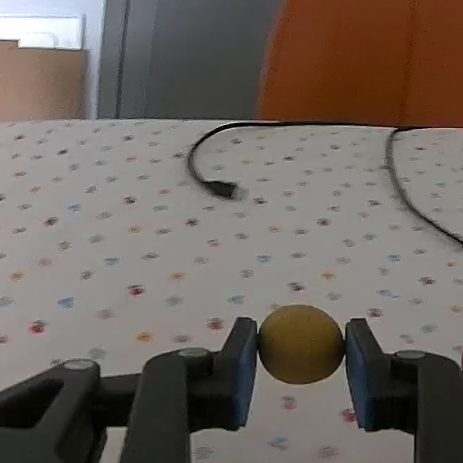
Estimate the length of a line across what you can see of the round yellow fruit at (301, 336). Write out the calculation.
True size ≈ 2.3 cm
Endpoints: (301, 305), (301, 385)
Size in pixels = 385 - 305 = 80 px
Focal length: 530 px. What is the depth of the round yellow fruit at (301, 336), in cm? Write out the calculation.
Depth = focal length * true size / size in pixels = 530 * 2.3 / 80 = 15.2 cm
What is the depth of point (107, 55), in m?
1.435
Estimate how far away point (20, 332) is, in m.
0.213
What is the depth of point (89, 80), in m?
1.456
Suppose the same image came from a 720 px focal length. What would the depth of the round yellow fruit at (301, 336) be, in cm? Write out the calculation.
Depth = focal length * true size / size in pixels = 720 * 2.3 / 80 = 20.7 cm
